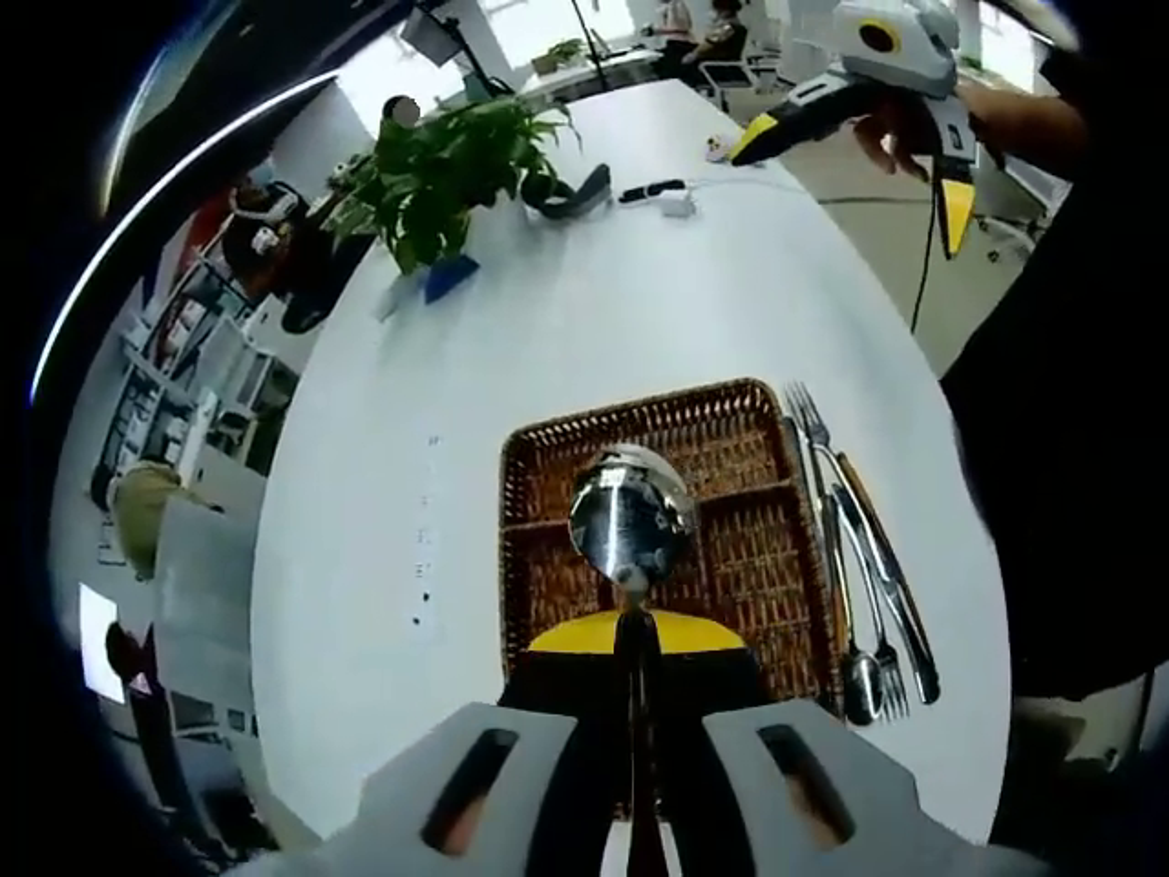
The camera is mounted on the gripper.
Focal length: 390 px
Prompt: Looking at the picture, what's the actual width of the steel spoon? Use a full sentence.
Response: From the image, the width of the steel spoon is estimated at 4.6 cm.

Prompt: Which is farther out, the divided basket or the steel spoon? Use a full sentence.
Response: Between the steel spoon and the divided basket, the one that lies farther from the camera is the divided basket.

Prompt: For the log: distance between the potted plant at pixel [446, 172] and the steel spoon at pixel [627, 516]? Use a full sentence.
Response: In the real scene, the potted plant and the steel spoon are separated by 53.4 cm, point to point.

